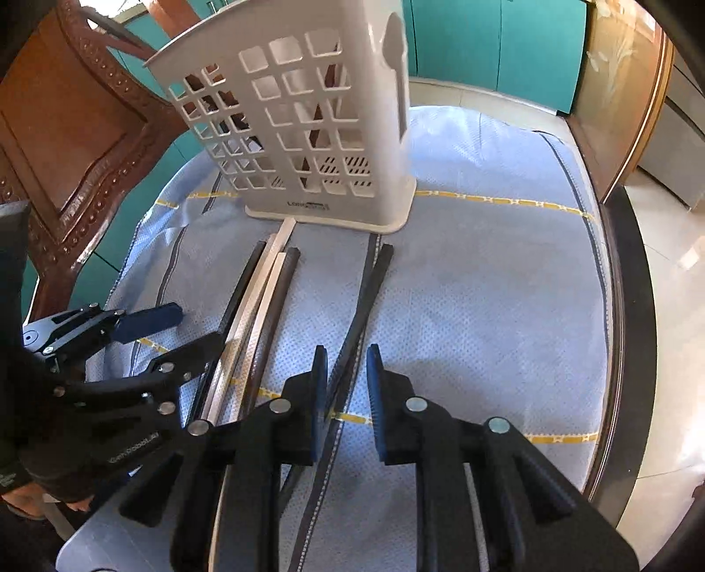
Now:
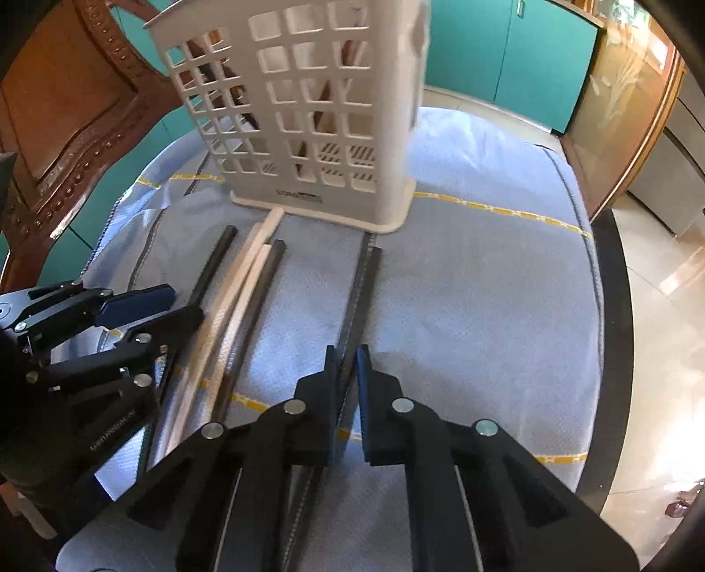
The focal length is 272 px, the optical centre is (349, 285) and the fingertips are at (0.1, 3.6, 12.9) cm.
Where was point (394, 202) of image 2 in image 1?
[393, 203]
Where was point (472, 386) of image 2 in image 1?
[477, 376]
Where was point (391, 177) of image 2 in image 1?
[387, 181]
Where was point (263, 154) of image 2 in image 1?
[270, 171]
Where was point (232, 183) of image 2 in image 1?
[246, 199]
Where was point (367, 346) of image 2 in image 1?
[377, 345]
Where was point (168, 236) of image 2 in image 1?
[190, 252]
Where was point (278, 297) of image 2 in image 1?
[296, 298]
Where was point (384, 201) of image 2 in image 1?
[384, 204]
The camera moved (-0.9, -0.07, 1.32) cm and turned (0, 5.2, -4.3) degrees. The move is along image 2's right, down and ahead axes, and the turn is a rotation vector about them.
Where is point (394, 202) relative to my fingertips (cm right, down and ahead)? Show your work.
In image 1: (393, 203)
Lens distortion: small
Without the rotation = (393, 203) rotated by (0, -5.2, 4.3) degrees = (374, 207)
Shift in x = 374 - 394 = -20 px
Pixels from centre = 374 - 349 = 25 px
Depth = (focal length × move right - pixels from centre × move ahead) / shift = (272 × (-0.9) - 25 × 1.32) / (-20) = (-244.8 - 33) / (-20) = -277.8 / (-20) = 13.9 cm
Right of the camera ≈ 2.4 cm
Down from the camera ≈ -4.4 cm
From the fingertips = (right, down, depth) - fingertips = (2.4, -4.4, 13.9) - (0.1, 3.6, 12.9) = (2.3, -8.0, 1.0) cm
Is that point where the fingertips would close? no
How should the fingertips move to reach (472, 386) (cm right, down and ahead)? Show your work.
In image 1: (477, 376)
Lens distortion: noticeable, but triangulation still works here
Without the rotation = (477, 376) rotated by (0, -5.2, 4.3) degrees = (441, 381)
Shift in x = 441 - 472 = -31 px
Pixels from centre = 441 - 349 = 92 px
Depth = (focal length × move right - pixels from centre × move ahead) / shift = (272 × (-0.9) - 92 × 1.32) / (-31) = (-244.8 - 121.44) / (-31) = -366.24 / (-31) = 11.8 cm
Right of the camera ≈ 6.1 cm
Down from the camera ≈ 5.0 cm
From the fingertips = (right, down, depth) - fingertips = (6.1, 5.0, 11.8) - (0.1, 3.6, 12.9) = (6.0, 1.4, -1.1) cm
Is that point where the fingertips would close? no
